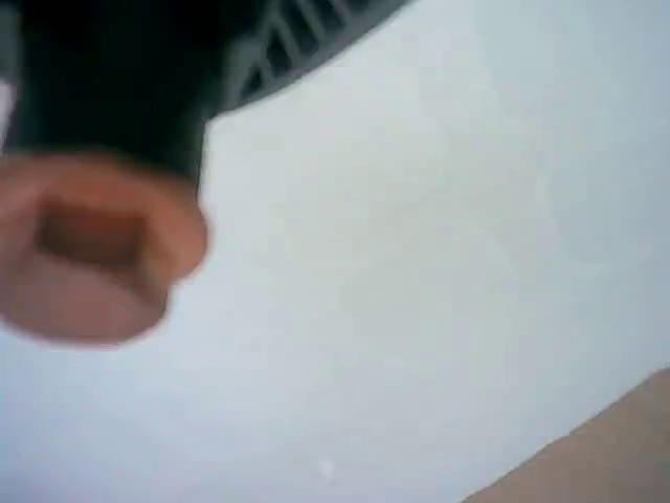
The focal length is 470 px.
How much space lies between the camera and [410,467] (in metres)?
0.194

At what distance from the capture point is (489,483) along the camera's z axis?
184 mm

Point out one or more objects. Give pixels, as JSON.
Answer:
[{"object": "sleeve", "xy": [84, 304]}]
